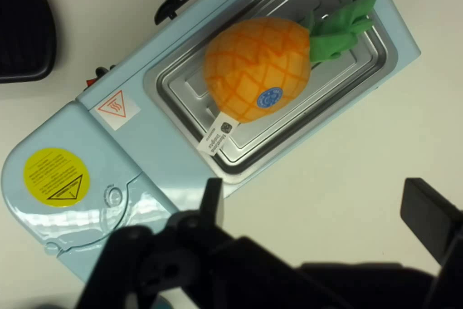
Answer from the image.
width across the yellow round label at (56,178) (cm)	6.4
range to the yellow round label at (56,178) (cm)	33.9
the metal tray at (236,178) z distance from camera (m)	0.359
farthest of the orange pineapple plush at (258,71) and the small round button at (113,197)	small round button
